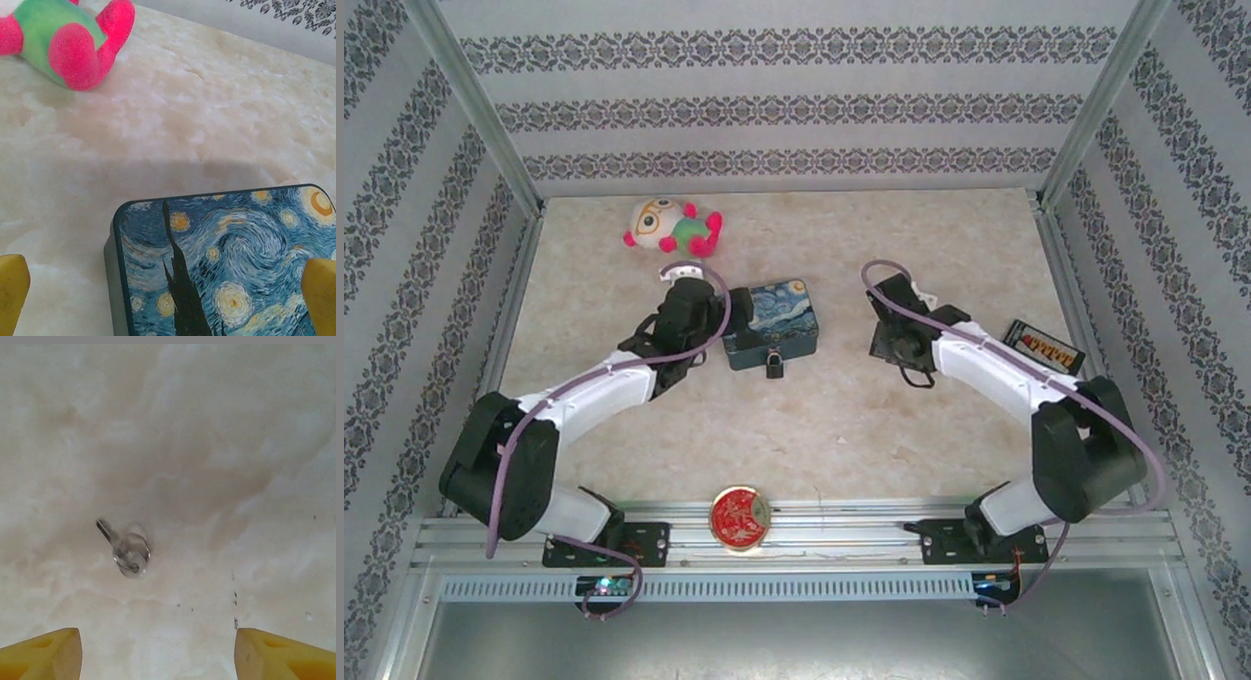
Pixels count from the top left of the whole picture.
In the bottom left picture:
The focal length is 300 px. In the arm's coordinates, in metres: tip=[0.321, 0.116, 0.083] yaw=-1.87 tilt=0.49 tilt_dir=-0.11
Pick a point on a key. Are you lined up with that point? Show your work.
Key: pixel (129, 548)
Going straight down, the gripper lands at: (171, 597)
Gap right in the picture ≈ -0.023 m
Gap up in the picture ≈ 0.027 m
Picture right, in the arm's axes = (cos(yaw), sin(yaw)) = (cos(-1.87), sin(-1.87)) = (-0.295, -0.956)
Picture up, in the arm's axes = (-sin(yaw), cos(yaw)) = (0.956, -0.295)
Move = gap right * picture right + gap up * picture up = -0.023 * (-0.295, -0.956) + 0.027 * (0.956, -0.295) = (0.033, 0.014) m
Goal = tip + move = (0.321, 0.116) + (0.033, 0.014) = (0.354, 0.130) m
Distance to move = sqrt(0.033^2 + 0.014^2) = 0.036 m
Lined up (within 0.02 m)? 0.036 >= 0.02, so no
